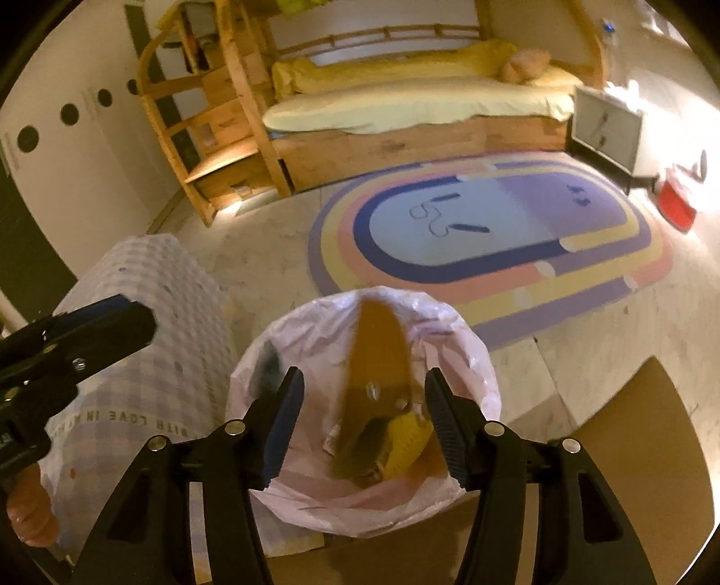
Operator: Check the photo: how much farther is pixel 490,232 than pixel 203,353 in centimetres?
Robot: Depth difference is 41.8 centimeters.
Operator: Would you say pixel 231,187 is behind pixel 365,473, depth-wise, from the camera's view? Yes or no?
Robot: yes
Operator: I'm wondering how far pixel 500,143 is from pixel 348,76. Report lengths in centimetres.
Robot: Best guess: 121.1 centimeters.
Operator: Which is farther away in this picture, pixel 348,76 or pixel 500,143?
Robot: Pixel 348,76.
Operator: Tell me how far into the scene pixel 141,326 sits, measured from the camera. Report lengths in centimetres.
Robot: 8.5 centimeters or so.
